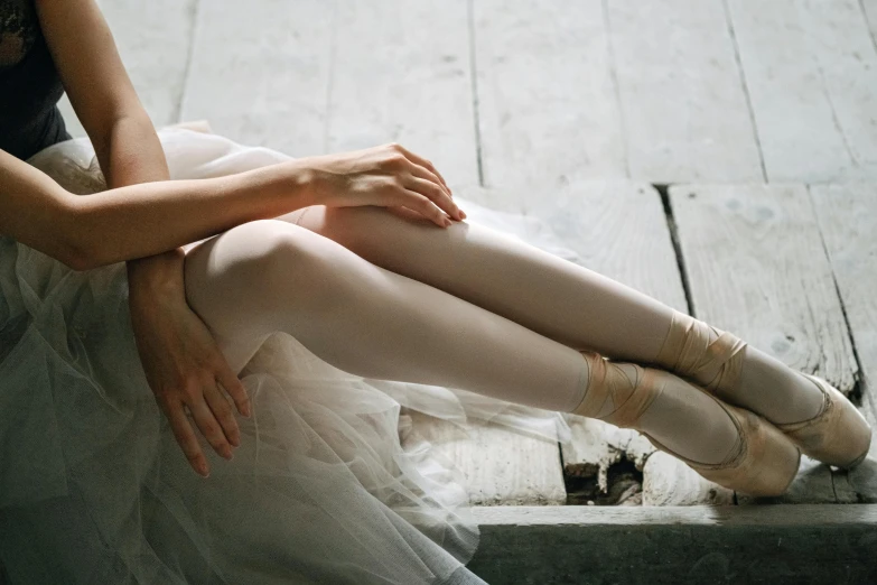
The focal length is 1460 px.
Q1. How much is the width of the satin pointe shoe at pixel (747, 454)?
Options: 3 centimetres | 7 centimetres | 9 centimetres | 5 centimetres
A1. 7 centimetres

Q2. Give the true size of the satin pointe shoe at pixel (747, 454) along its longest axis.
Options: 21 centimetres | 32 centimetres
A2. 21 centimetres

